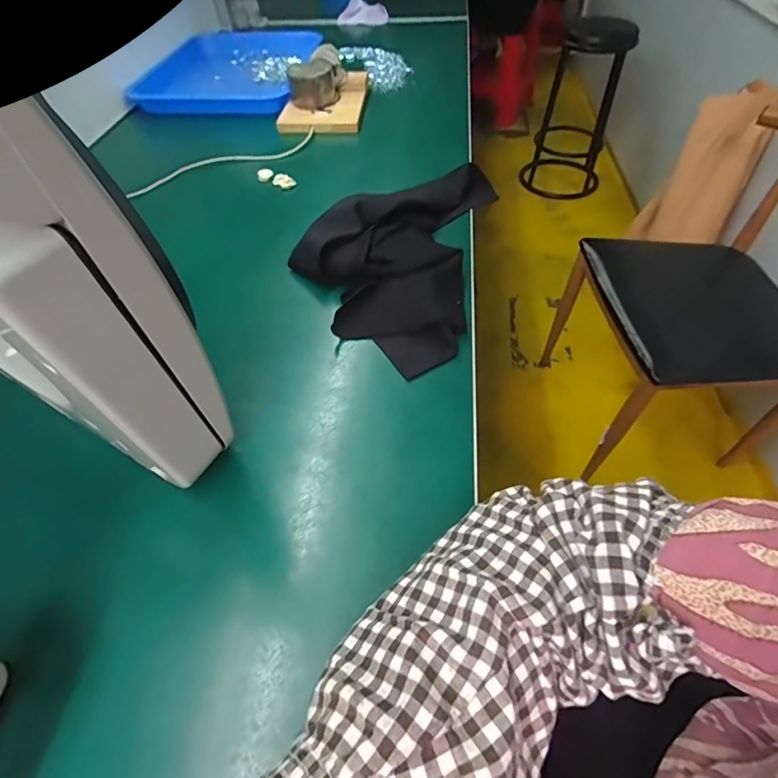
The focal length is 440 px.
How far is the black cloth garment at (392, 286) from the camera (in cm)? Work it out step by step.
Edges: (407, 188), (407, 380)
Physical span ≈ 21.8 cm
Span in the image = 380 - 188 = 192 px
Depth = focal length × physical span / span in the image = 440 × 21.8 / 192 = 50.0 cm
